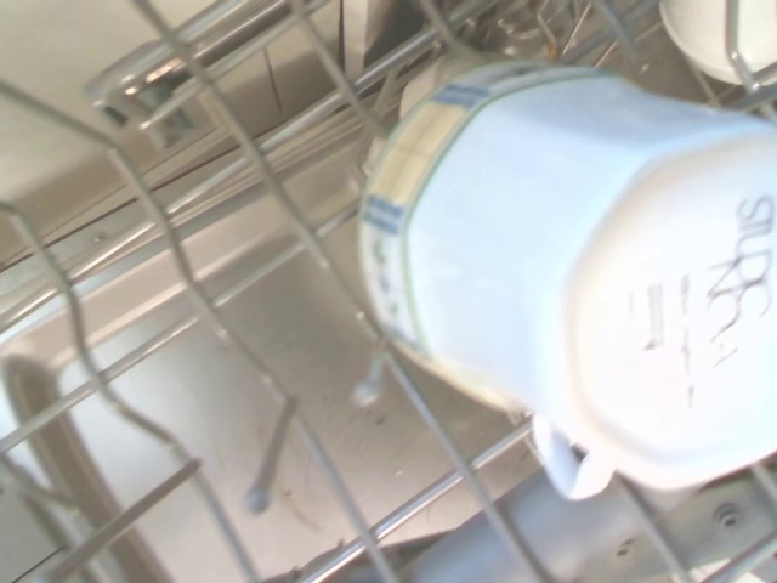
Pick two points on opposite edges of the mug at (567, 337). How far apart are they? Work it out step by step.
Real span ≈ 10.4 cm
Edges: (567, 68), (567, 494)
Span in pixels = 494 - 68 = 426 px
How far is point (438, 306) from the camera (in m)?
0.146
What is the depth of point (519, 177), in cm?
12.7
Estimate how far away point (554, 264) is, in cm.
11.3
